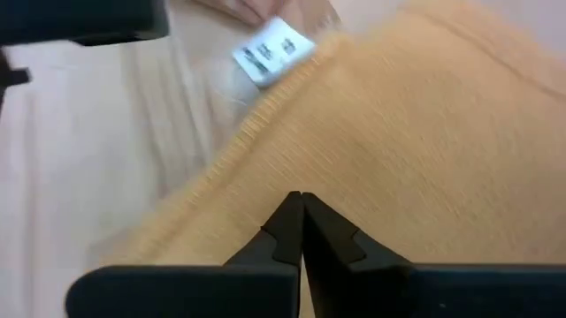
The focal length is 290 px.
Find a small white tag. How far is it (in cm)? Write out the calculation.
Location: (278, 48)
Edges: (246, 74), (297, 32)
Size in the image = √((297 - 246)² + (74 - 32)²) = 66 px
True size ≈ 3.7 cm
Depth = focal length × true size / size in the image = 290 × 3.7 / 66 = 16.3 cm
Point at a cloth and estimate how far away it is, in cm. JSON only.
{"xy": [409, 127], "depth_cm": 13.0}
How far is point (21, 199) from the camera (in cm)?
18.9
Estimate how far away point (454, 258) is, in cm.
11.2
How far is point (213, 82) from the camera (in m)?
0.169
